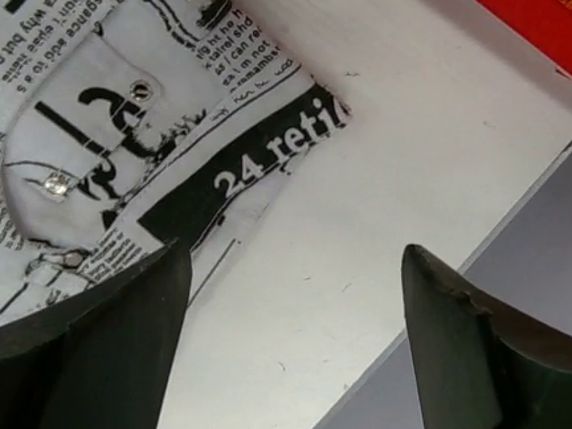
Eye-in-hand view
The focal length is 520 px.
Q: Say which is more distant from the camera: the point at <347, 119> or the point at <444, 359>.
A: The point at <347, 119>
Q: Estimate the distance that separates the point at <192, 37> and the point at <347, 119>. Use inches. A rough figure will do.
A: About 3 inches
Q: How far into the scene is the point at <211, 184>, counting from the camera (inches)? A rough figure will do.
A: About 9 inches
